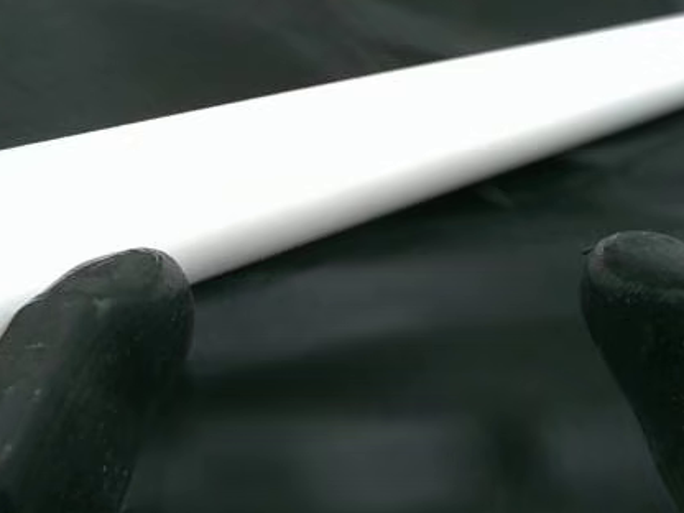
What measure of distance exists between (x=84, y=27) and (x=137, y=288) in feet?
0.502

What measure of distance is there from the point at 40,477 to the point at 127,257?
3.3 centimetres

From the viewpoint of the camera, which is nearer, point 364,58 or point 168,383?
point 168,383

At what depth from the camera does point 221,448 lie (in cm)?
11.8

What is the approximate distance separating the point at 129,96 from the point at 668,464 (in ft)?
0.511

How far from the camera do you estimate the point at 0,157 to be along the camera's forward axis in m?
0.128

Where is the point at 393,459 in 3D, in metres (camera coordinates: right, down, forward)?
(0.009, 0.037, 0.122)

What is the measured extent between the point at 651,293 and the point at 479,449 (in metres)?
0.055

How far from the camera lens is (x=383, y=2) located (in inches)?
9.19

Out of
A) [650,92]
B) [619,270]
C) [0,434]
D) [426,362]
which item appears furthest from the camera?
[650,92]

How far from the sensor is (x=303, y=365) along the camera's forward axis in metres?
0.132

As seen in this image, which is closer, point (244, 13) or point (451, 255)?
point (451, 255)

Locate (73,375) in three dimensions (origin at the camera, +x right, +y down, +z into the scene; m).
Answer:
(-0.027, 0.012, 0.066)

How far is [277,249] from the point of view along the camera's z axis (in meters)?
0.145

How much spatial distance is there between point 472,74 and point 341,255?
63mm

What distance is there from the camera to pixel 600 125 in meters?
0.186

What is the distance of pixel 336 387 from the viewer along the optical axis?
13.0 cm

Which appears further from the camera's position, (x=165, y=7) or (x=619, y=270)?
(x=165, y=7)

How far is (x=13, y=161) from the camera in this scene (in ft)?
0.420

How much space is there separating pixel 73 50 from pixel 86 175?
82mm

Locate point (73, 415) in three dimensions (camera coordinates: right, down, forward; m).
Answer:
(-0.026, 0.015, 0.065)

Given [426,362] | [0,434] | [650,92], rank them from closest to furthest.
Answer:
[0,434], [426,362], [650,92]

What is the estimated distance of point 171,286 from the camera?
0.088 metres
